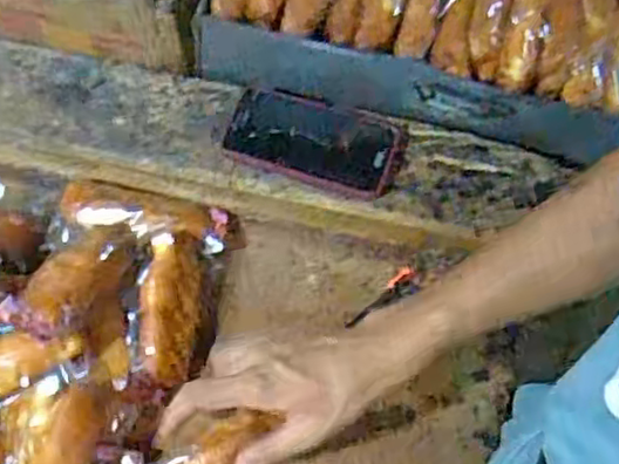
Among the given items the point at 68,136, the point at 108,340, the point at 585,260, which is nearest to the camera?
the point at 585,260

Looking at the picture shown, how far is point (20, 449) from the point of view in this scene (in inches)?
23.25

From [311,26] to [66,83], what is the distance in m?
0.241

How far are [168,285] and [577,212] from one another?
32.3cm

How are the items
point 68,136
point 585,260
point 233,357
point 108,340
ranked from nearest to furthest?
point 585,260 < point 233,357 < point 108,340 < point 68,136

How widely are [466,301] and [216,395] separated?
18.3cm

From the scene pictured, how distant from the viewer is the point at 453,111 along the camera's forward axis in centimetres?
70.1

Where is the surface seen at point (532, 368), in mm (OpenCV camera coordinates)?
(185, 115, 660)

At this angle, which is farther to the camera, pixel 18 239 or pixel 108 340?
pixel 18 239

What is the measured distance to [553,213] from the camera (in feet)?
1.741

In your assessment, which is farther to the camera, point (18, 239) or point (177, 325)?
point (18, 239)

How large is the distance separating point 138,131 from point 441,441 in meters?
0.380

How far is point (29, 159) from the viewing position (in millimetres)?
733

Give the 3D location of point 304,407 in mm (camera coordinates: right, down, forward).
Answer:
(-4, 122, 539)

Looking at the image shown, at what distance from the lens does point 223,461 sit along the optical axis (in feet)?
1.829

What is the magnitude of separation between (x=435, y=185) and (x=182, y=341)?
0.844 feet

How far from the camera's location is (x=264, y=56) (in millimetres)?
684

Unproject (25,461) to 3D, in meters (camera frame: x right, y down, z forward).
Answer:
(-0.224, 0.180, 0.590)

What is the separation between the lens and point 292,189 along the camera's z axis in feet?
2.258

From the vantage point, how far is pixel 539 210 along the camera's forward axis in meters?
0.538

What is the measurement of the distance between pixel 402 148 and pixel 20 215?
355 millimetres

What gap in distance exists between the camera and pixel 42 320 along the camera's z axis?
59.1 cm

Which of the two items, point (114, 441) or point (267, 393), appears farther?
point (114, 441)
